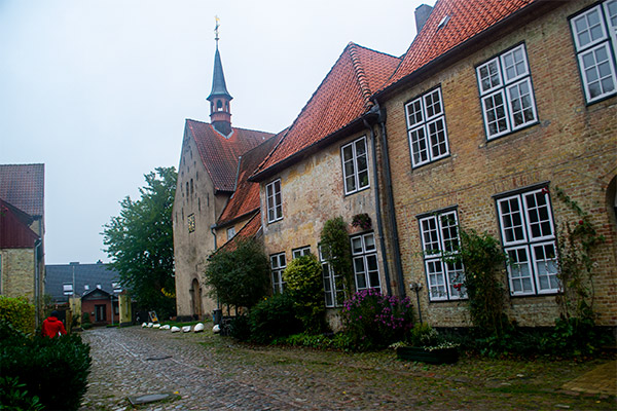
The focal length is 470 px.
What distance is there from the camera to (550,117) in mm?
9250

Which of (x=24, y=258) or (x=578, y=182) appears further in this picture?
(x=24, y=258)

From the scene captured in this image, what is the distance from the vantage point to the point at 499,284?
9.98m

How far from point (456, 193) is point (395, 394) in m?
5.57

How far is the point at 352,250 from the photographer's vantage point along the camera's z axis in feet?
46.6

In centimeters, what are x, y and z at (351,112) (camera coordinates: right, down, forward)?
(134, -293, 1464)

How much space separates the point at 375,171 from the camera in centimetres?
1316

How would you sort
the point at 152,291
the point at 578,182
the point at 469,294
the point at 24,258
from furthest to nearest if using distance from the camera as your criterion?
the point at 152,291, the point at 24,258, the point at 469,294, the point at 578,182

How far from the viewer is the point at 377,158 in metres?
13.3

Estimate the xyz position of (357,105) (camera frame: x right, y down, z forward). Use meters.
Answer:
(1.53, -3.15, 14.59)

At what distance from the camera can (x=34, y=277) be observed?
962 inches

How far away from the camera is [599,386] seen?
6.38 m

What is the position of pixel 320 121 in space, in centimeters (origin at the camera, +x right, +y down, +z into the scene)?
(42, -300, 1664)

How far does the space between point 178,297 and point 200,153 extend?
425 inches

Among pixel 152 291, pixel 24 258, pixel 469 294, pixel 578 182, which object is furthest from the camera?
pixel 152 291

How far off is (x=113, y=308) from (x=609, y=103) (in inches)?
2453

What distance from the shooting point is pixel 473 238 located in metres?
10.5

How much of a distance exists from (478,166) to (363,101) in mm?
4881

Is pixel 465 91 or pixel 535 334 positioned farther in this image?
pixel 465 91

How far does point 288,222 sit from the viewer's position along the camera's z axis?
17.3m

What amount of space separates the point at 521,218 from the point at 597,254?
1.64 m

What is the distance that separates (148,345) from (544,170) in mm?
15298

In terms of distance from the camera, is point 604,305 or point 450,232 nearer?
point 604,305
